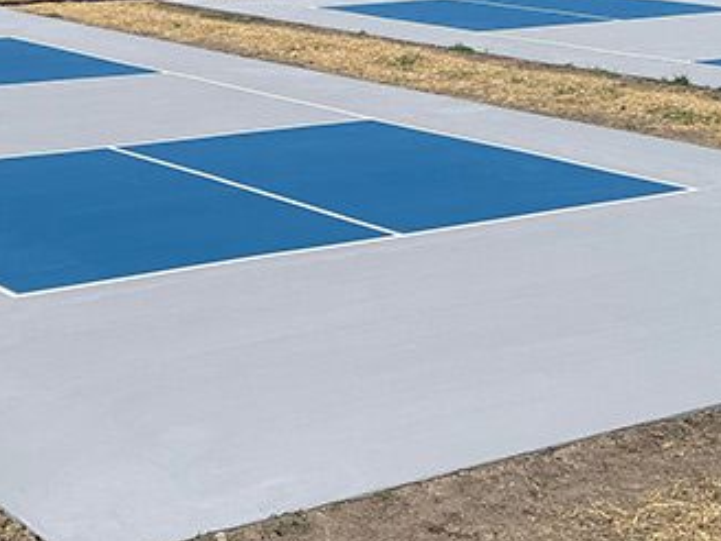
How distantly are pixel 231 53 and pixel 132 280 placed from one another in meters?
10.5

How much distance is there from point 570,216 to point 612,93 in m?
5.76

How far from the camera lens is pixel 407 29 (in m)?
22.0

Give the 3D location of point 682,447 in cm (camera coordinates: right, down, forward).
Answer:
(137, 75, 702)

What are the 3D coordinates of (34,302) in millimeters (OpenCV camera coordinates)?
(-1780, 170, 9043)

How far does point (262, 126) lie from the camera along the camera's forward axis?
14.8 m

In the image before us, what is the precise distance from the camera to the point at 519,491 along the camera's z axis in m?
6.56

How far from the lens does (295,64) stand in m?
18.7

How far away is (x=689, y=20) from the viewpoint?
23506mm

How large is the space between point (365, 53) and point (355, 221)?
8.71 meters

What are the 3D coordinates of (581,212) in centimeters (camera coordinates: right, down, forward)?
(152, -40, 1131)

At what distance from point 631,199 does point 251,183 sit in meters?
2.80

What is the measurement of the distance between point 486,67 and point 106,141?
5856 millimetres

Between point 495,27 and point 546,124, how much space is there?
7724mm

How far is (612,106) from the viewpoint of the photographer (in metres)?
15.9

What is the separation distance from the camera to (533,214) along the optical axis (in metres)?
11.2

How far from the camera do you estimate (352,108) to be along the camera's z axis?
1575 centimetres

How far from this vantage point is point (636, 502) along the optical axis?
6.45 metres
